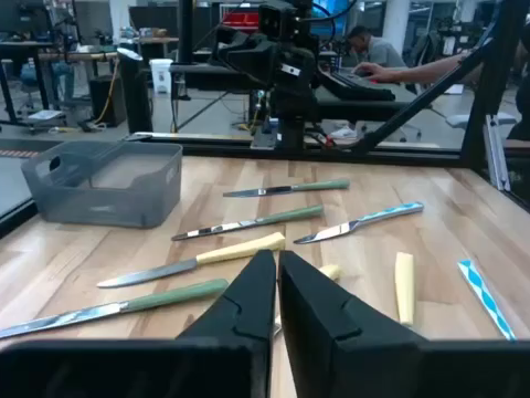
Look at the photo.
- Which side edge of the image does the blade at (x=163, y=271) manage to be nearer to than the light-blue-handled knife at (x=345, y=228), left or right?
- Left.
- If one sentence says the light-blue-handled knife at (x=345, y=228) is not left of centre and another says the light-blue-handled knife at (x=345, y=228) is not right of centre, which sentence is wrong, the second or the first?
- The second.
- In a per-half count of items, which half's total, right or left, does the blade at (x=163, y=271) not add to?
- Right.
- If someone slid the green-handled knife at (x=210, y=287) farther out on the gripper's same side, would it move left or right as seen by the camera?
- Left.
